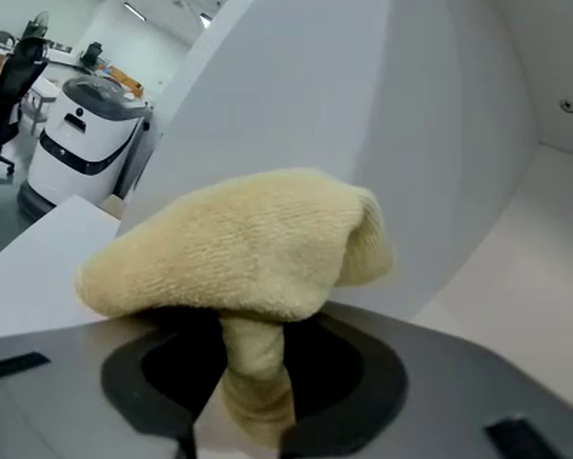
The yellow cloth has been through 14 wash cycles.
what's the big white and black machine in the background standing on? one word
Floor

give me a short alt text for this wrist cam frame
Yellow cloth held in a gripper

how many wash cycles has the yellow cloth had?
14 wash cycles

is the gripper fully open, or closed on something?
Closed on something

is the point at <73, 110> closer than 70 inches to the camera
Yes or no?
Yes.

